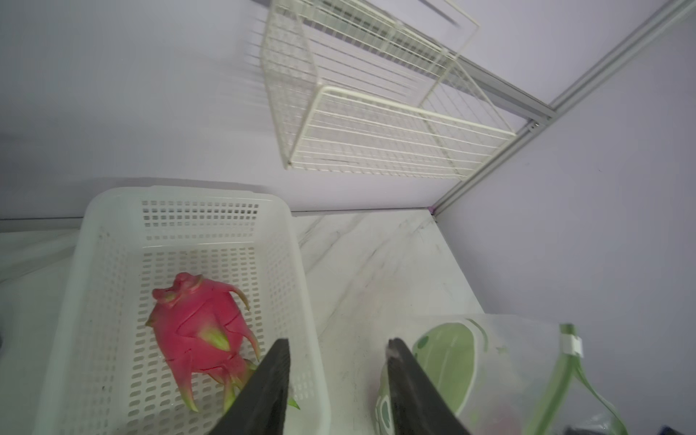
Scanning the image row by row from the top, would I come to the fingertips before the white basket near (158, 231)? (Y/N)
N
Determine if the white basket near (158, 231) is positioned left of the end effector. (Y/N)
Y
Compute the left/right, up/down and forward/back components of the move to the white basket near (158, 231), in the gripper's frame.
11.7 in left / 4.4 in down / 10.9 in forward
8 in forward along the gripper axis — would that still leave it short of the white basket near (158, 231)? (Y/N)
Y
